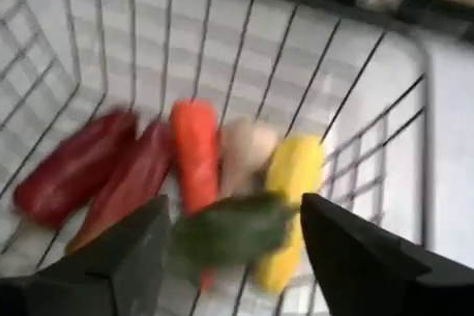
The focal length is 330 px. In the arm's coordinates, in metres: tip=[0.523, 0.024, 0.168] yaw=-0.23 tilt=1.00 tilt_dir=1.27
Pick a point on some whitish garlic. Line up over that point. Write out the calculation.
Whitish garlic: pixel (244, 146)
Where the gripper would land: (189, 314)
Gap right in the picture ~ 0.036 m
Gap up in the picture ~ 0.109 m
Picture right, in the arm's axes = (cos(yaw), sin(yaw)) = (cos(-0.23), sin(-0.23)) = (0.974, -0.228)
Picture up, in the arm's axes = (-sin(yaw), cos(yaw)) = (0.228, 0.974)
Move = gap right * picture right + gap up * picture up = 0.036 * (0.974, -0.228) + 0.109 * (0.228, 0.974) = (0.060, 0.098) m
Target = tip + move = (0.523, 0.024) + (0.060, 0.098) = (0.583, 0.122) m
Length of the move = sqrt(0.060**2 + 0.098**2) = 0.115 m
Lined up to begin with (within 0.02 m)? 0.115 >= 0.02, so no
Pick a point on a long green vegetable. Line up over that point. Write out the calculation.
Long green vegetable: pixel (226, 231)
Where the gripper would land: (189, 314)
Gap right in the picture ~ 0.012 m
Gap up in the picture ~ 0.024 m
Picture right, in the arm's axes = (cos(yaw), sin(yaw)) = (cos(-0.23), sin(-0.23)) = (0.974, -0.228)
Picture up, in the arm's axes = (-sin(yaw), cos(yaw)) = (0.228, 0.974)
Move = gap right * picture right + gap up * picture up = 0.012 * (0.974, -0.228) + 0.024 * (0.228, 0.974) = (0.017, 0.021) m
Target = tip + move = (0.523, 0.024) + (0.017, 0.021) = (0.540, 0.045) m
Length of the move = sqrt(0.017**2 + 0.021**2) = 0.027 m
Lined up to begin with (within 0.02 m)? 0.027 >= 0.02, so no
